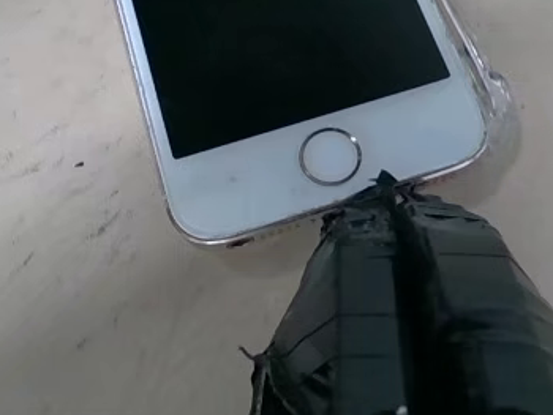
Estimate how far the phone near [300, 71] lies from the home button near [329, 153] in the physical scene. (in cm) Approximately 1.7 cm.
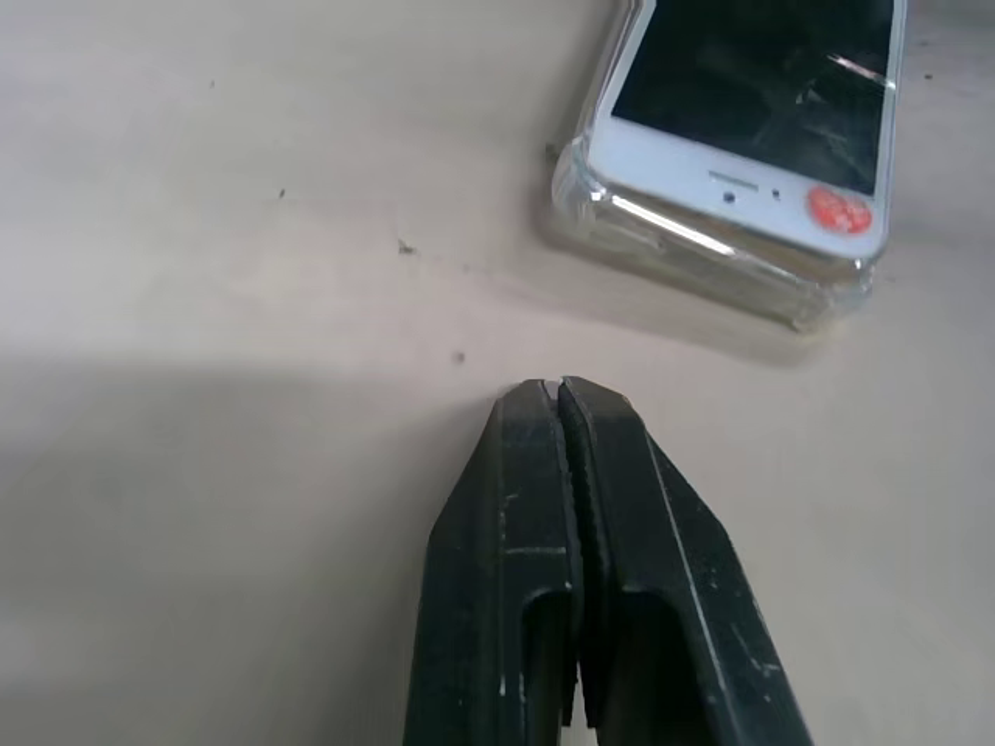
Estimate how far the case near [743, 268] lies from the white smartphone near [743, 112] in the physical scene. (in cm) Approximately 3.5 cm.
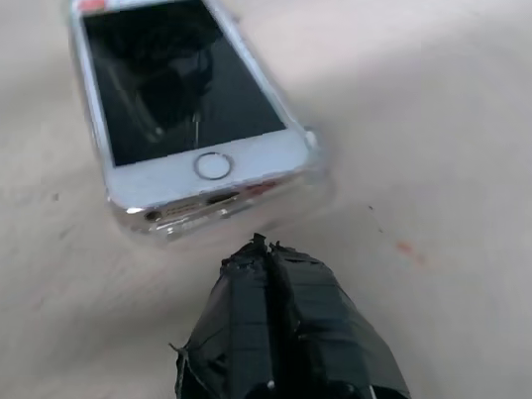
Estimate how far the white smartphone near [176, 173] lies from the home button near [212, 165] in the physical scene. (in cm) Approximately 1.1 cm.
